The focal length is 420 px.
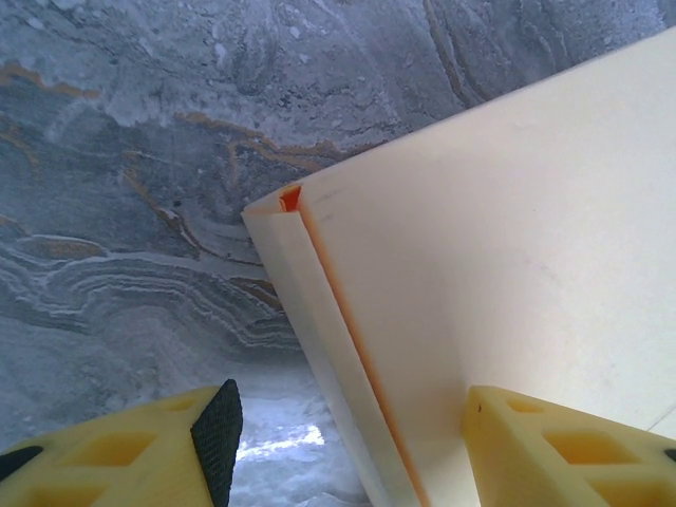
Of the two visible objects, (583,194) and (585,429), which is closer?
(585,429)

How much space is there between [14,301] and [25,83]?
48mm

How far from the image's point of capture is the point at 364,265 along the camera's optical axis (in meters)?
0.09

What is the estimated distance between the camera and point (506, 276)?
0.10 m

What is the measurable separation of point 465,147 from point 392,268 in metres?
0.03

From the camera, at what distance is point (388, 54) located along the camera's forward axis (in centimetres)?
12.2

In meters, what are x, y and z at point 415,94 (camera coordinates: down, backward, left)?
(-0.049, -0.126, -0.022)

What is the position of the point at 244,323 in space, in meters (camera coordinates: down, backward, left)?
(0.019, -0.112, 0.027)

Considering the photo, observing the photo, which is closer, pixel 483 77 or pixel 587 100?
pixel 587 100

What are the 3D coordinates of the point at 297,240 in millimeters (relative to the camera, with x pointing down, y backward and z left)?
(-3, -83, 9)

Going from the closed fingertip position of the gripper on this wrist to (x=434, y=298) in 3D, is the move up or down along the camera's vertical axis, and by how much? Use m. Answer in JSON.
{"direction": "up", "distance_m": 0.025}

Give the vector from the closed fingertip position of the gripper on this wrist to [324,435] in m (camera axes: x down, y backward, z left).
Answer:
(0.020, -0.031, 0.007)

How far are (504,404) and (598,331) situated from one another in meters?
0.05

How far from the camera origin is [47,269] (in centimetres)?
9.4

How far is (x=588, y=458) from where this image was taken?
0.07 metres

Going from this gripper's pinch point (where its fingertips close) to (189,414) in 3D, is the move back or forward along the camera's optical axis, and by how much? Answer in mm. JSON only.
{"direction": "back", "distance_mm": 18}

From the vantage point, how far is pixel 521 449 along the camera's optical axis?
0.208 ft

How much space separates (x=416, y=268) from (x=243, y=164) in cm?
5.4

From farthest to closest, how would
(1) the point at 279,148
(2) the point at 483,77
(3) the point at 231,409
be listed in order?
(2) the point at 483,77
(1) the point at 279,148
(3) the point at 231,409

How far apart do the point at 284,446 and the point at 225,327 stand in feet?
0.13

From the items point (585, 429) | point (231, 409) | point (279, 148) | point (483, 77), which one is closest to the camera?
point (585, 429)

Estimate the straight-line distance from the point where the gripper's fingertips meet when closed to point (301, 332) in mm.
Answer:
26

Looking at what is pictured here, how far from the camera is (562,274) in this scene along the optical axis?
10.2 cm

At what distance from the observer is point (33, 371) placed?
0.311 feet

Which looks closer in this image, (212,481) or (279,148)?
(212,481)

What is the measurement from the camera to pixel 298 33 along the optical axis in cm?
11.1
